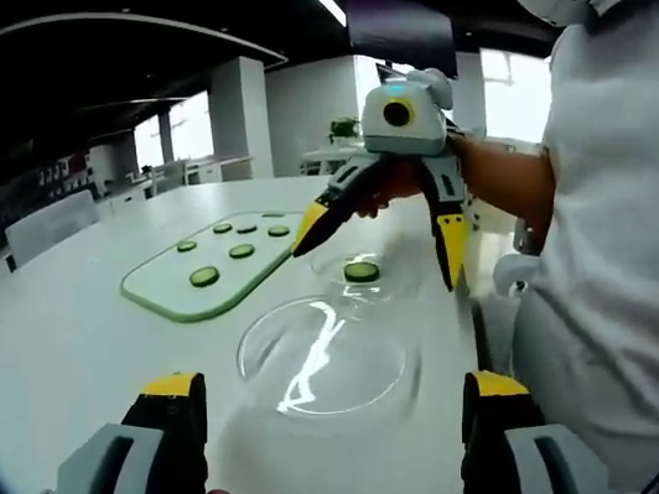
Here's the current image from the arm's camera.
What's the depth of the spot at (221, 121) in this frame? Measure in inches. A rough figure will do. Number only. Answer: 160
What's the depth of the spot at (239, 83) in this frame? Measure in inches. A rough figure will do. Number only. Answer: 143
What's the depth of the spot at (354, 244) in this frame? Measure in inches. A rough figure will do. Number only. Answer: 13
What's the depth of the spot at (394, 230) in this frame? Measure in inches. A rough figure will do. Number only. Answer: 14
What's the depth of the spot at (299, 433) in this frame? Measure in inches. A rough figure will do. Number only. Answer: 4
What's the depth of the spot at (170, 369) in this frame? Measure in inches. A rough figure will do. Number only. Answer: 6
